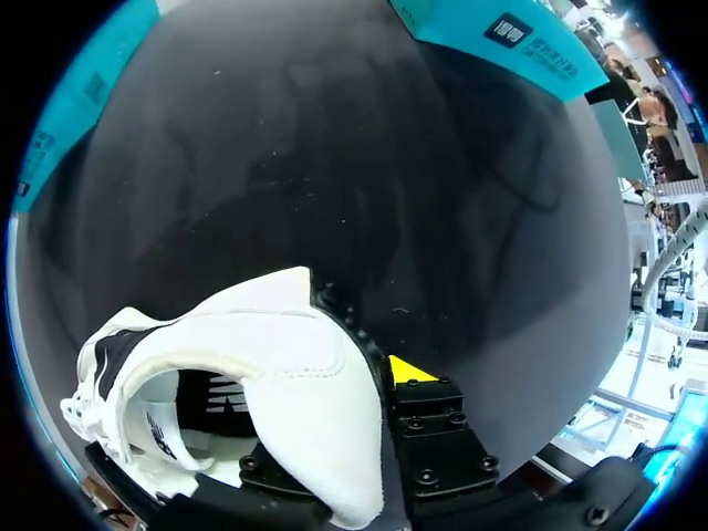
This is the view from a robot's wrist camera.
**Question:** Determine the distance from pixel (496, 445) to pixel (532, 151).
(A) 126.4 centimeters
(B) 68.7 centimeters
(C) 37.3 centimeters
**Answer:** C

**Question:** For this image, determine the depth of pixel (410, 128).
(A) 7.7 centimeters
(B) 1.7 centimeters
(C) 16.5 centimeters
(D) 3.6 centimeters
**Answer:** C

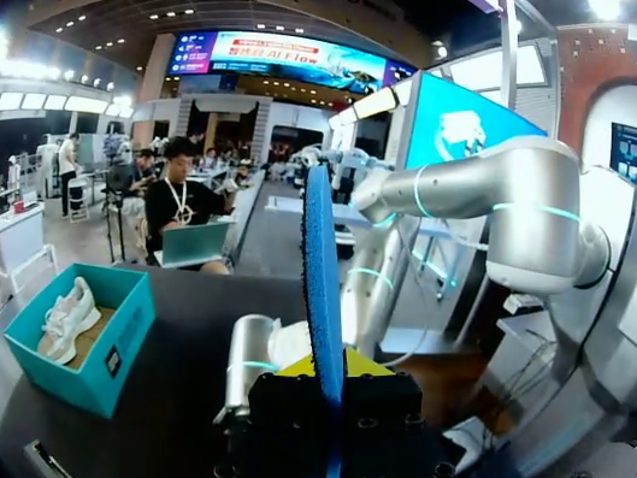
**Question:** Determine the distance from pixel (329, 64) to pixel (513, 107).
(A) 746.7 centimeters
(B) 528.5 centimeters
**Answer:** B

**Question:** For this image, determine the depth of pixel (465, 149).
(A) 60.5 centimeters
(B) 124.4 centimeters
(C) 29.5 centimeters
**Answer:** B

